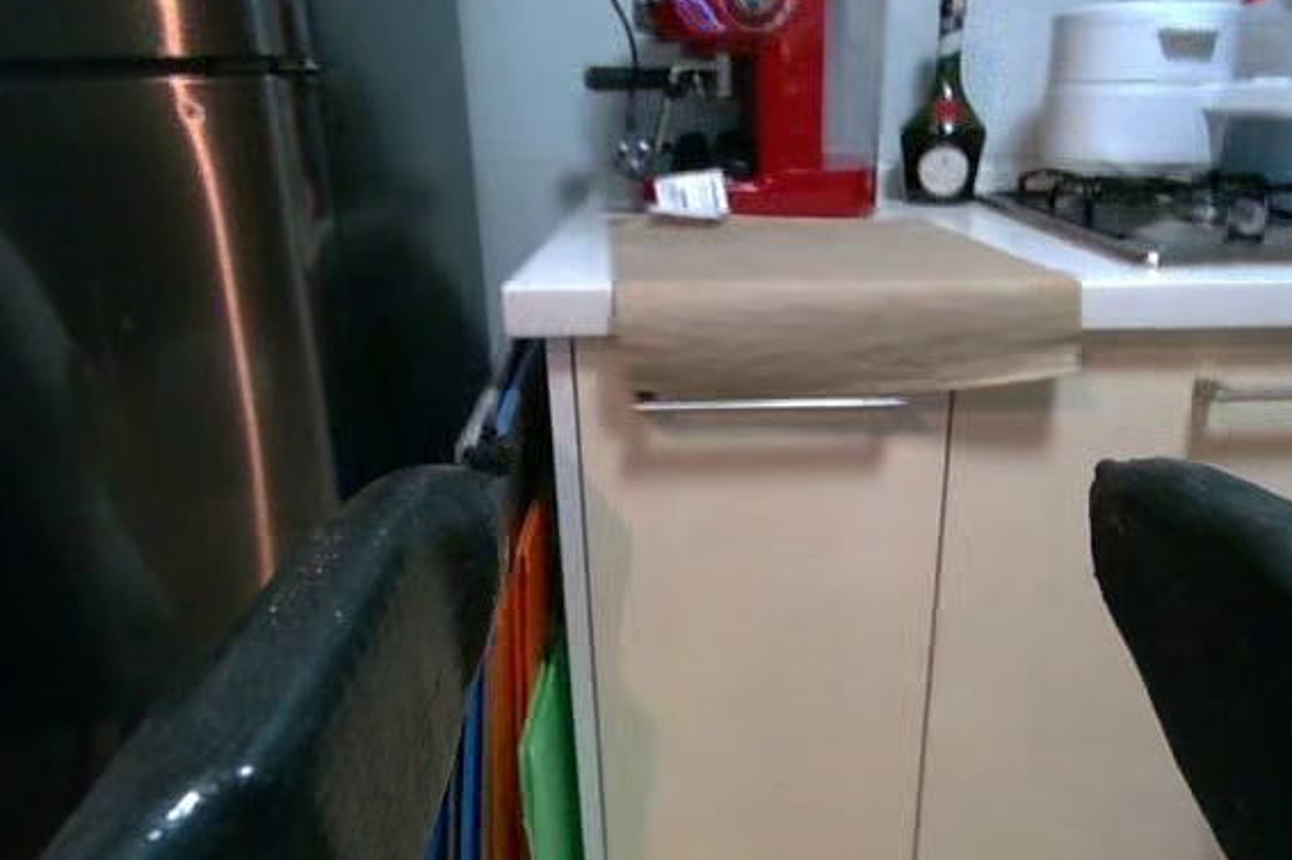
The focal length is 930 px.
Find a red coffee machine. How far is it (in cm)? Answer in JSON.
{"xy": [774, 19], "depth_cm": 91.0}
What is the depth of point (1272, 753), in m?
0.072
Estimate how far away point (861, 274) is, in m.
0.683
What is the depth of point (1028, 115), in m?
1.188
